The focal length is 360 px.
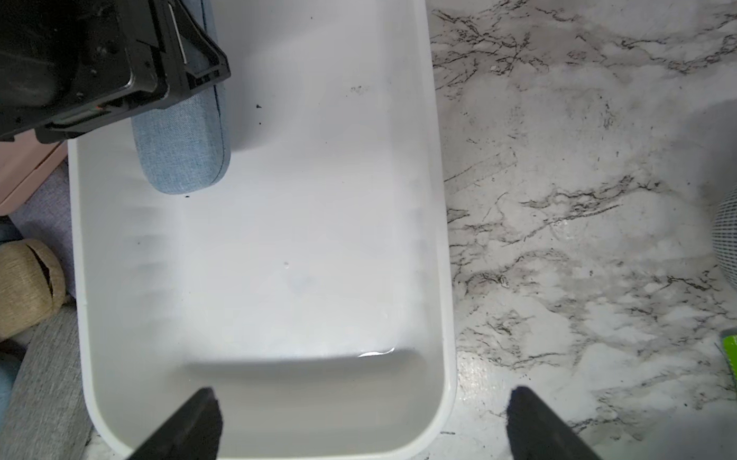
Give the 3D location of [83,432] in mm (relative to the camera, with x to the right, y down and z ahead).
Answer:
(-247, 163, 313)

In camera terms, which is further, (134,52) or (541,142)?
(541,142)

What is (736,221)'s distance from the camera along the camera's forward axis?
20.9 cm

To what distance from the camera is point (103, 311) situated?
0.843 ft

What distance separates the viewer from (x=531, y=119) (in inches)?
11.02

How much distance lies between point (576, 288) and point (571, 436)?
23.4 cm

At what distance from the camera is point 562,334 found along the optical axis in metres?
0.280

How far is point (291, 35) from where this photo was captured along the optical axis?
29.4cm

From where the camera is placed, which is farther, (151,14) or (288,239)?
(288,239)

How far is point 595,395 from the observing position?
27.8 centimetres

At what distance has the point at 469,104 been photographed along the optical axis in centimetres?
28.5

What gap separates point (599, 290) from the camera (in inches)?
10.88

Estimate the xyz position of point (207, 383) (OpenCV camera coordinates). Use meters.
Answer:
(-0.132, 0.117, 0.296)

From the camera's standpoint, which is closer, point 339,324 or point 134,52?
point 134,52

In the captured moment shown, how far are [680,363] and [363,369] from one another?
0.781 ft

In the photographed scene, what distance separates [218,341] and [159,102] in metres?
0.203

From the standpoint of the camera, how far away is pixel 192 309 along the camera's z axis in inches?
12.07

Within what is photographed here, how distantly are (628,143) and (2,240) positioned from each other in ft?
1.672

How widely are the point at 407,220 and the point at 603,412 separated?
20.2cm

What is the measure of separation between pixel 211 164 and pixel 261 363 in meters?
0.158

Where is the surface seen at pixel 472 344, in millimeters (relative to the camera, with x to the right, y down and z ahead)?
(82, 84, 287)
